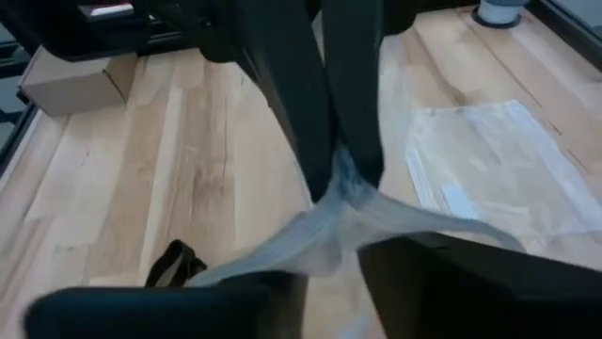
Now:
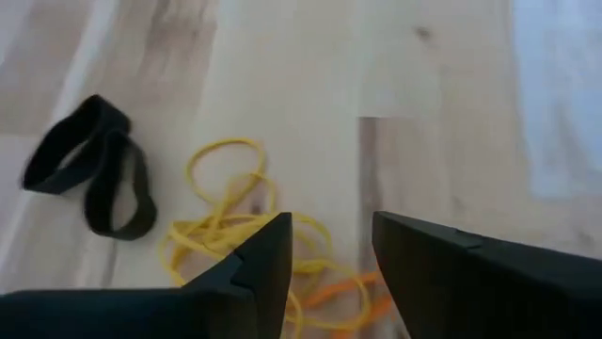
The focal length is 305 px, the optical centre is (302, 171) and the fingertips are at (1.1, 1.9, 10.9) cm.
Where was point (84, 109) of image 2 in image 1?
[170, 247]
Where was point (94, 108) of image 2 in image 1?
[177, 247]
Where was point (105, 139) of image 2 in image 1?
[188, 264]
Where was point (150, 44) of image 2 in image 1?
[195, 200]
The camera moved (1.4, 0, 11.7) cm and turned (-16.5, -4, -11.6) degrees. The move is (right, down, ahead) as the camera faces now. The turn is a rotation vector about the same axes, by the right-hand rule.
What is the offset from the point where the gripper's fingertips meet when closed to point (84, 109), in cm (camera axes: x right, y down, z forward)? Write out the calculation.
Same point in image 1: (170, 247)
Lens distortion: small
Without the rotation = (170, 247) rotated by (16.5, 4, 11.6) degrees = (193, 133)
Disparity in x = 193 − 84 = 109 px
Pixels from centre = 193 − 302 = -109 px
Depth = (focal length × move right − pixels from centre × move ahead) / disparity = (305 × 1.4 − (-109) × 11.7) / 109 = (427 − (-1275.3)) / 109 = 1702.3 / 109 = 15.6 cm
Right of the camera ≈ -11.3 cm
Down from the camera ≈ -3.2 cm
Offset = (right, down, depth) − fingertips = (-11.3, -3.2, 15.6) − (1.1, 1.9, 10.9) = (-12.4, -5.1, 4.7) cm
Is that point where the fingertips would close? no
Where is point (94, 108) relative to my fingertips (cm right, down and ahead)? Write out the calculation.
Same point in image 1: (177, 247)
Lens distortion: small
Without the rotation = (177, 247) rotated by (16.5, 4, 11.6) degrees = (200, 134)
Disparity in x = 200 − 94 = 106 px
Pixels from centre = 200 − 302 = -102 px
Depth = (focal length × move right − pixels from centre × move ahead) / disparity = (305 × 1.4 − (-102) × 11.7) / 106 = (427 − (-1193.4)) / 106 = 1620.4 / 106 = 15.3 cm
Right of the camera ≈ -10.6 cm
Down from the camera ≈ -3.2 cm
Offset = (right, down, depth) − fingertips = (-10.6, -3.2, 15.3) − (1.1, 1.9, 10.9) = (-11.7, -5.1, 4.4) cm
Is that point where the fingertips would close? no
